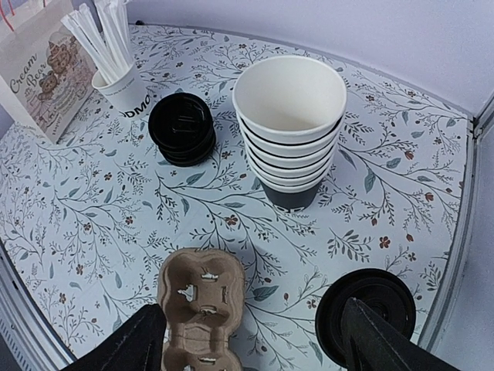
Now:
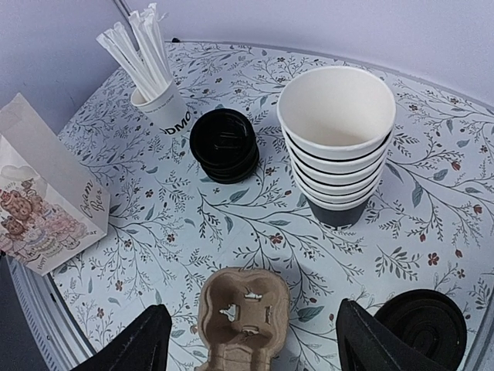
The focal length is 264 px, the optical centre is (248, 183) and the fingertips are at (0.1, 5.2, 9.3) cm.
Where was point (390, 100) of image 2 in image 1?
[342, 90]
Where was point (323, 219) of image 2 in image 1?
[277, 202]
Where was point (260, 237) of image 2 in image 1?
[216, 219]
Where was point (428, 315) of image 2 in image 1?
[378, 293]
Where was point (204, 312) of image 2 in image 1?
[162, 293]
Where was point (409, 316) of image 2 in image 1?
[359, 293]
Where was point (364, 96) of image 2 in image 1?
[317, 85]
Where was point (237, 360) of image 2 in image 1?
[197, 338]
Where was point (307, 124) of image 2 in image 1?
[261, 109]
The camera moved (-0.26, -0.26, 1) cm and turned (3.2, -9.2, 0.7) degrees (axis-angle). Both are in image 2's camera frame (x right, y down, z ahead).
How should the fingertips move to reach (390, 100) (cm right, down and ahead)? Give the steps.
In image 1: (342, 90)
Lens distortion: too large to triangulate
Depth ≈ 16.2 cm
Right of the camera ≈ 10.1 cm
Down from the camera ≈ -5.9 cm
From the fingertips = (right, down, depth) − fingertips = (10.1, -5.9, 16.2) − (0.1, 5.2, 9.3) = (10.0, -11.1, 6.9) cm
Would the fingertips close on that exact spot? no
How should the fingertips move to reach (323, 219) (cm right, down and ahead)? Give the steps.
In image 1: (277, 202)
Lens distortion: small
Without the rotation = (277, 202) rotated by (-3.2, 9.2, -0.7) degrees = (322, 217)
Shift in y = 217 − 219 = -2 px, too small to triangulate
Depth ≈ 28.5 cm
Right of the camera ≈ 8.5 cm
Down from the camera ≈ 4.0 cm
From the fingertips = (right, down, depth) − fingertips = (8.5, 4.0, 28.5) − (0.1, 5.2, 9.3) = (8.4, -1.2, 19.2) cm
Would the fingertips close on that exact spot? no
